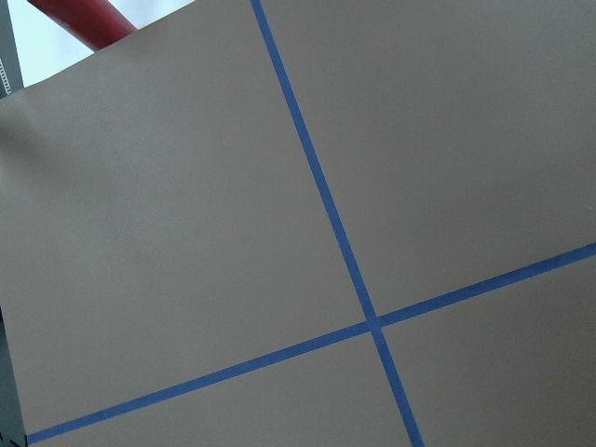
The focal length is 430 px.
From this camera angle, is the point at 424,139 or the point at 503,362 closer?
the point at 503,362

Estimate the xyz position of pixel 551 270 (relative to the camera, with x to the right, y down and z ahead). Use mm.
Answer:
(216, 38, 368)

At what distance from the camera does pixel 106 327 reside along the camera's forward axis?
18.21 inches

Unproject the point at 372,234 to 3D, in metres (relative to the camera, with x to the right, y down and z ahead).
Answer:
(0.070, 0.008, 0.409)

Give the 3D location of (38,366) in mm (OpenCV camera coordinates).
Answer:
(-286, 155, 476)

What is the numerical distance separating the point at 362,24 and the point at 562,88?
0.196m

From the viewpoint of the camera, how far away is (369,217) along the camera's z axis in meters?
0.412

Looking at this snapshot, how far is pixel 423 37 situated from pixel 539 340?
0.976 ft

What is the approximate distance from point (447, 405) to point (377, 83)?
305 mm

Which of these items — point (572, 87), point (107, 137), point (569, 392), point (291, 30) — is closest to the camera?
point (569, 392)

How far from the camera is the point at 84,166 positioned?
1.635 feet

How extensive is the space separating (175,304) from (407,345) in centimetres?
23.3

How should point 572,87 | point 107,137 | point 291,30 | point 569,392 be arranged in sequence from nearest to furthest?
1. point 569,392
2. point 572,87
3. point 291,30
4. point 107,137

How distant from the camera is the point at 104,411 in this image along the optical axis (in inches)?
17.70

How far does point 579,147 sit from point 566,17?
0.406 feet

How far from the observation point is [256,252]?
0.434 meters

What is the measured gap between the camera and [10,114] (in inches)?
21.08

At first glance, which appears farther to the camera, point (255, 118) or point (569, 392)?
point (255, 118)

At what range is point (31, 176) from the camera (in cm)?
51.4

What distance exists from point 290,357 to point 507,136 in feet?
0.937

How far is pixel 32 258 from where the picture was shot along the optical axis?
1.632ft

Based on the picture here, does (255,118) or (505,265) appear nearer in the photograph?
(505,265)

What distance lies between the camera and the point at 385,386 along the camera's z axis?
388 mm
